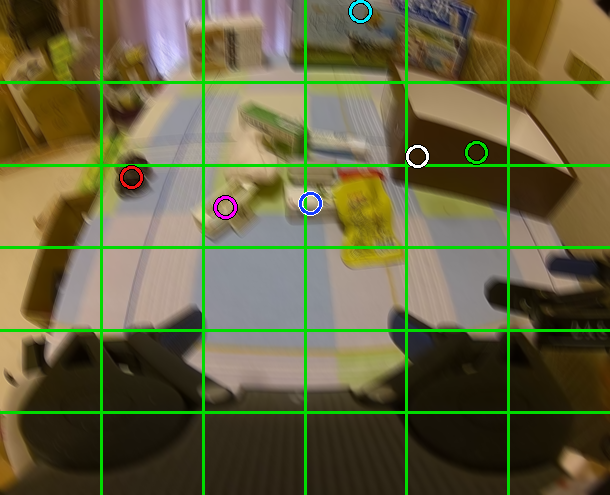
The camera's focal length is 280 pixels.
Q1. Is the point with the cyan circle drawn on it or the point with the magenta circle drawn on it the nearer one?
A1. point with the magenta circle drawn on it

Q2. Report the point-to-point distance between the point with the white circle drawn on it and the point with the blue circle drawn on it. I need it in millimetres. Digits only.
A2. 171

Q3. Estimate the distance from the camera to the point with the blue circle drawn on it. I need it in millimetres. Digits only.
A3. 339

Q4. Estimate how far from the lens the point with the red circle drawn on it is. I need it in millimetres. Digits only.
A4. 351

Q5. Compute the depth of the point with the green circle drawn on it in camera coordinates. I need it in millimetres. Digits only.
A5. 328

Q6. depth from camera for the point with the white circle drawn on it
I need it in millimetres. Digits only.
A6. 362

